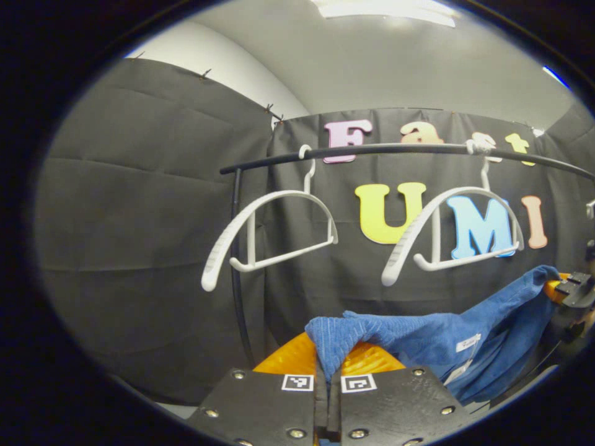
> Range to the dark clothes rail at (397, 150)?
25.9 centimeters.
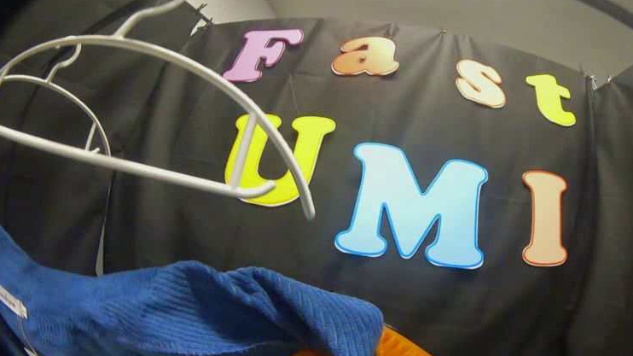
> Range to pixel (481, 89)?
71.7 centimeters.
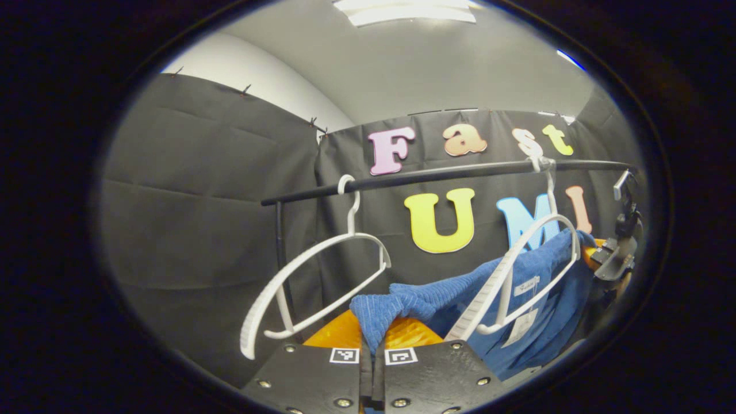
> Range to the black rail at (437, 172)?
21.7 centimeters.
